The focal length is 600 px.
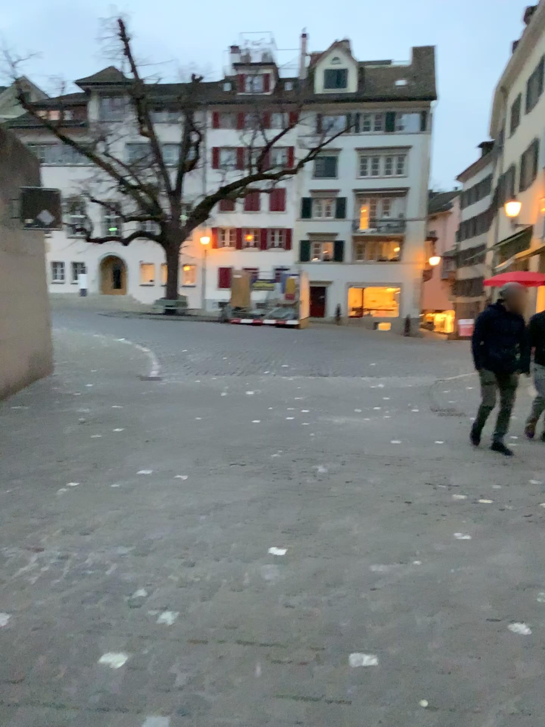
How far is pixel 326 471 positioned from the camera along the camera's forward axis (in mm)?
4871

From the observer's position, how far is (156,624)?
8.16 ft

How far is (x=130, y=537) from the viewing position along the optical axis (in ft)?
11.1

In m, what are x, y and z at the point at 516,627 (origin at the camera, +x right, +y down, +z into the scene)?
(1.09, 1.20, 2.66)

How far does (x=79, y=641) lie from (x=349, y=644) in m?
1.07

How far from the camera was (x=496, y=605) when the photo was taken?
2.86 metres

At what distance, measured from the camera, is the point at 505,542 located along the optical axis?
3.64 metres

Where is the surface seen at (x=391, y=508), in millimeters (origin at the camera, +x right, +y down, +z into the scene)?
(827, 1050, 4121)

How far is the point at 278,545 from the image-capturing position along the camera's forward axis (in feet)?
11.1

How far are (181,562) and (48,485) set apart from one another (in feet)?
4.97

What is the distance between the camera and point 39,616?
250cm

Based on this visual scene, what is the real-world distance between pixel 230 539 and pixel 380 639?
3.86 ft

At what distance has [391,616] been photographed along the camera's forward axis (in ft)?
8.78

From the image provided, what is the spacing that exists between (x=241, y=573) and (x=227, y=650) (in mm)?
673

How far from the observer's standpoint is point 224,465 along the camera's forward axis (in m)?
4.86

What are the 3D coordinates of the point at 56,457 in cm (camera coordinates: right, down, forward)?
(-170, 81, 476)
